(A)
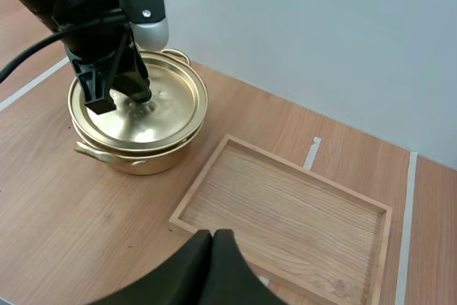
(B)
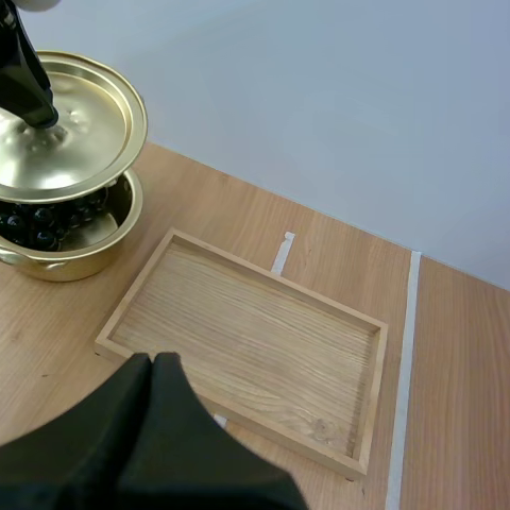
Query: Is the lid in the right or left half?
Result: left
